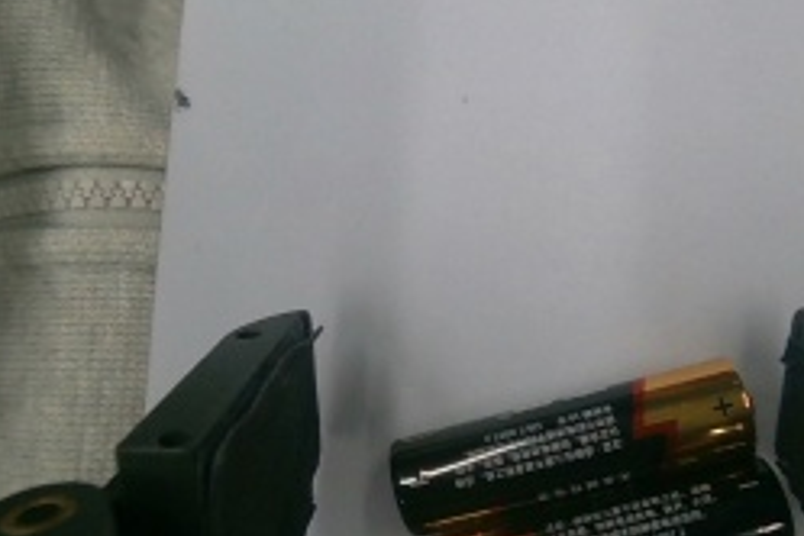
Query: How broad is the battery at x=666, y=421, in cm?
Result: roughly 1.2 cm
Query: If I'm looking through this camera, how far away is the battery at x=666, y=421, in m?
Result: The battery at x=666, y=421 sits about 0.092 m away.
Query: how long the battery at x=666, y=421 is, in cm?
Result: It measures roughly 4.8 cm.
